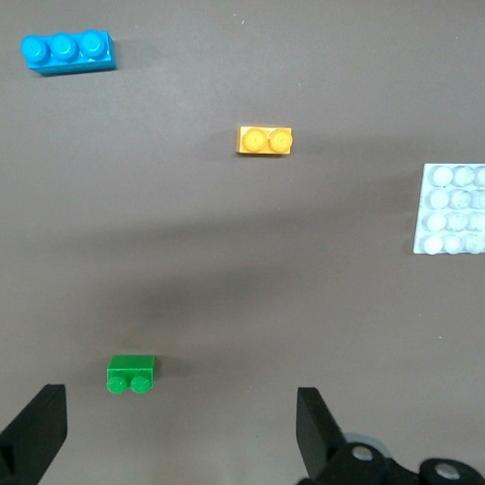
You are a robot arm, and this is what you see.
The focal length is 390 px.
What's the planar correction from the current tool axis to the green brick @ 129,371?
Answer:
left by 9.9 centimetres, down by 14.4 centimetres
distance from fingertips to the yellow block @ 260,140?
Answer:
35.7 centimetres
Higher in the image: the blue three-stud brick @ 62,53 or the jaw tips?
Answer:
the blue three-stud brick @ 62,53
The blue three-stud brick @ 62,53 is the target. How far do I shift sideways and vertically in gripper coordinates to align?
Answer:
left by 14.7 centimetres, up by 24.7 centimetres
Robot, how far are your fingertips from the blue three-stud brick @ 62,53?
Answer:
39.7 centimetres
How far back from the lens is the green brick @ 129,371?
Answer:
54.4 centimetres
